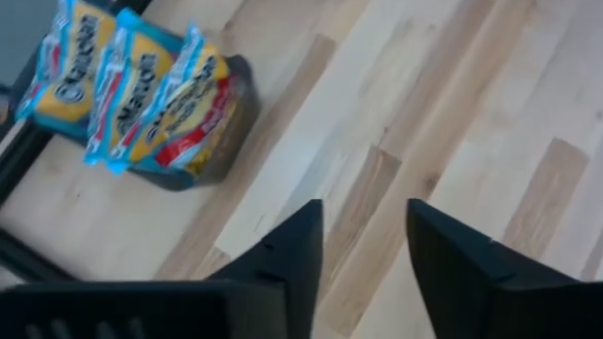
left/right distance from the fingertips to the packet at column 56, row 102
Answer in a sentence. Centering the tool tip on the packet at column 56, row 102 calls for a sideways translation of 25.6 centimetres left.
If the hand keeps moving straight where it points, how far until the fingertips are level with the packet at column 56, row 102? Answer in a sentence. Ignoring sideways offset, the packet at column 56, row 102 is ahead of the fingertips along the gripper's axis by 19.3 centimetres.
